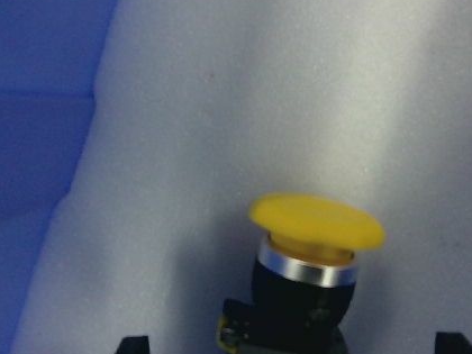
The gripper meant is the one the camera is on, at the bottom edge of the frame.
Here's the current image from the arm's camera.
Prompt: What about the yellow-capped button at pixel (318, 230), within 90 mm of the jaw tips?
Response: Yes

